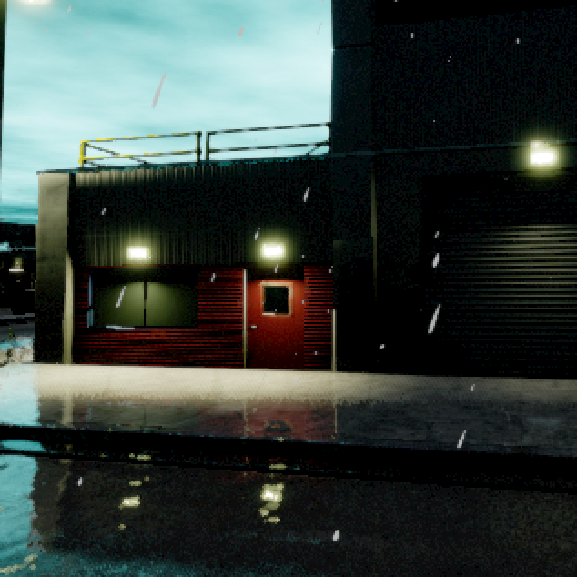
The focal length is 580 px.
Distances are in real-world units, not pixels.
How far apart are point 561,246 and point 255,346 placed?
7.40 meters

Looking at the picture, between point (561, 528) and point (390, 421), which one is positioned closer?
point (561, 528)

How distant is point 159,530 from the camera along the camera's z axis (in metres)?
6.16

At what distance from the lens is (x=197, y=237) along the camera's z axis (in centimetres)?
1475

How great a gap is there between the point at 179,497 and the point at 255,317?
24.7 feet

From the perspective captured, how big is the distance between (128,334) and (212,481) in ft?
28.6

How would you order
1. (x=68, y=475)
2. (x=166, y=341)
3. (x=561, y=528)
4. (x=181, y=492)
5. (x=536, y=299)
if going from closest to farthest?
1. (x=561, y=528)
2. (x=181, y=492)
3. (x=68, y=475)
4. (x=536, y=299)
5. (x=166, y=341)

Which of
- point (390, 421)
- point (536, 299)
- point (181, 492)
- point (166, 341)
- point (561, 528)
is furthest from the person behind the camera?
point (166, 341)

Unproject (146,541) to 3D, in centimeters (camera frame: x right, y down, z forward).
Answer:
(-124, 230, 593)

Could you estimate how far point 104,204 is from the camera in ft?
51.7

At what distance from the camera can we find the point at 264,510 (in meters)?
6.44

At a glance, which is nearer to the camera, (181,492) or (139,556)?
(139,556)

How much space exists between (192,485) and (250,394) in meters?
3.91

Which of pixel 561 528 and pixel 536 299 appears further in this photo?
pixel 536 299

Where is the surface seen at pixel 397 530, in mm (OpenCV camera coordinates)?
(1078, 2289, 5697)

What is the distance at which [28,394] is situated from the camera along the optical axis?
40.0ft

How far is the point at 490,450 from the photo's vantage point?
22.9ft

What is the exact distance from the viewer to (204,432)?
8.58 m

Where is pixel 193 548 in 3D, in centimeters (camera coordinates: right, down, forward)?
(-78, 230, 570)

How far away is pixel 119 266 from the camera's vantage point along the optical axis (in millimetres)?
15620

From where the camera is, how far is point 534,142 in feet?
37.2

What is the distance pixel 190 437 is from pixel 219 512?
2.11 m

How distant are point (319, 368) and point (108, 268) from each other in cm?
613
